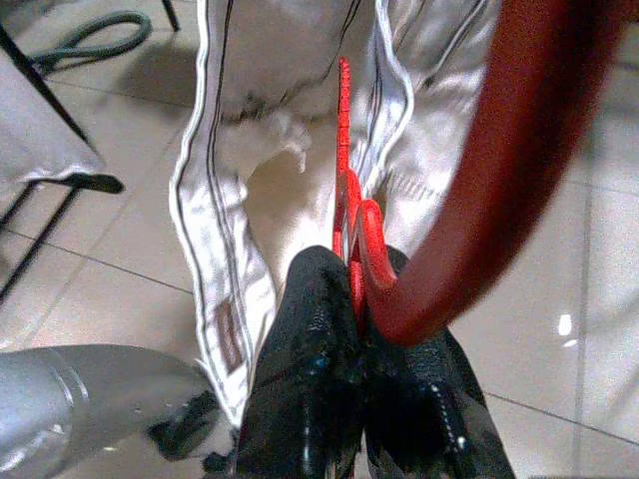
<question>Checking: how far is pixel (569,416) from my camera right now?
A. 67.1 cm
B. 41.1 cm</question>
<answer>A</answer>
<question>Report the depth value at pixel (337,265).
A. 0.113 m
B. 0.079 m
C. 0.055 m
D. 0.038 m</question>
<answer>B</answer>
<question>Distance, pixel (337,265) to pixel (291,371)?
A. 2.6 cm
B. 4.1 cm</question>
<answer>A</answer>
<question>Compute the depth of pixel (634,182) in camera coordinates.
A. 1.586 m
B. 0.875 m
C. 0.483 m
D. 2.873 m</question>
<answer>B</answer>
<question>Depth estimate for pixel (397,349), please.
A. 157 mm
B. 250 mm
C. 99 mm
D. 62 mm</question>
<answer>D</answer>
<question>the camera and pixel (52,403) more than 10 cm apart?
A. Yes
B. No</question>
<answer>A</answer>
